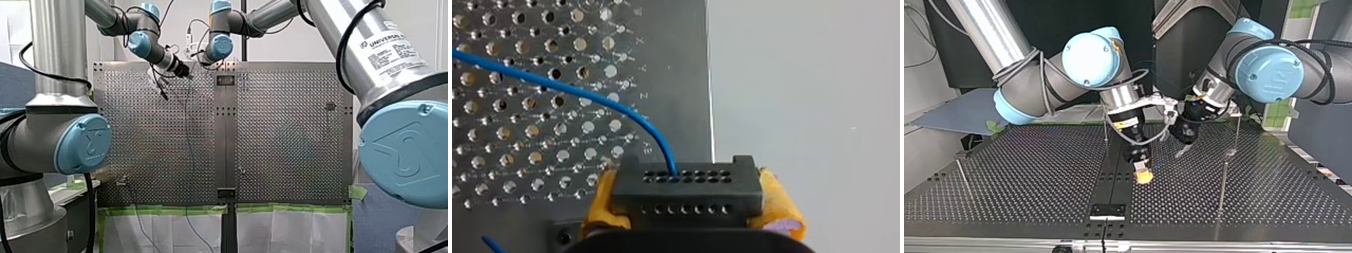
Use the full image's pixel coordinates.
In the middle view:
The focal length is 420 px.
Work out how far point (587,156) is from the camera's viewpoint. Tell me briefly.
Point (587,156) is at a depth of 31.4 centimeters.
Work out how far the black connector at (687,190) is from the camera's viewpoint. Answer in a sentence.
The black connector at (687,190) is at a depth of 11.3 centimeters.
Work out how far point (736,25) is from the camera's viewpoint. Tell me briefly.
Point (736,25) is at a depth of 31.4 centimeters.
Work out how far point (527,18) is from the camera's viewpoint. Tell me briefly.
Point (527,18) is at a depth of 29.8 centimeters.
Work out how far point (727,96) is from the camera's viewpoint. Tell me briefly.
Point (727,96) is at a depth of 32.1 centimeters.
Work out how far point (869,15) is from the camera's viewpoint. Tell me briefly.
Point (869,15) is at a depth of 32.1 centimeters.
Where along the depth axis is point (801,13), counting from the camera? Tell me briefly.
The range from the camera to point (801,13) is 31.7 centimeters.
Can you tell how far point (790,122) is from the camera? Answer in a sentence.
The distance between the camera and point (790,122) comes out to 32.8 centimeters.
